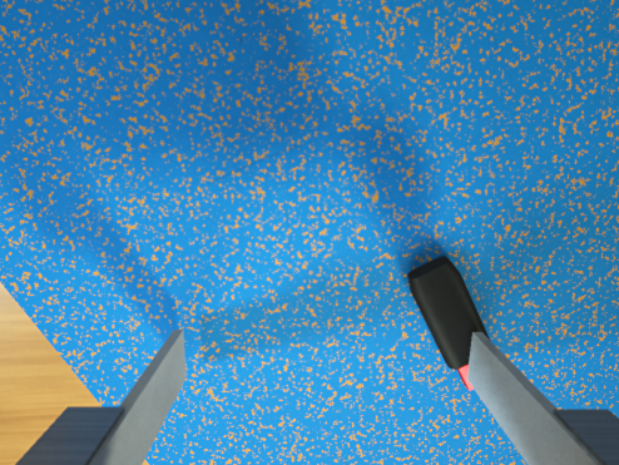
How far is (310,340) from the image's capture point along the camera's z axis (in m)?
0.139

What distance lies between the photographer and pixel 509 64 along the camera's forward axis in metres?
0.121

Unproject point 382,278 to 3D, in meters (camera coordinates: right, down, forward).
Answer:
(0.026, 0.017, 0.135)

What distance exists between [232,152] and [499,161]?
90mm

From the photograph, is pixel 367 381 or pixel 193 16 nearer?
pixel 193 16

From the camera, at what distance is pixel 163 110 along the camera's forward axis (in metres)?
0.119

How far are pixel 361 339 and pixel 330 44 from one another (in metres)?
0.102

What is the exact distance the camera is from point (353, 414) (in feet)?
0.480

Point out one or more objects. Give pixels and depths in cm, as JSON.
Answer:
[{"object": "plug", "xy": [446, 311], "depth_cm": 12.9}]

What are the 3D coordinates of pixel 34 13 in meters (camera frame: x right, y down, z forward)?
(-0.083, -0.066, 0.111)

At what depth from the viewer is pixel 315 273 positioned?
5.24 inches

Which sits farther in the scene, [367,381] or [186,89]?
[367,381]

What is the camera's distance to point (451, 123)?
0.124 metres

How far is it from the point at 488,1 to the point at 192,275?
131 mm

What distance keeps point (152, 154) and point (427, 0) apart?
10.0 centimetres

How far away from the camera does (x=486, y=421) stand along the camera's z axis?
0.150 m

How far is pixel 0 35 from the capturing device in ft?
0.367
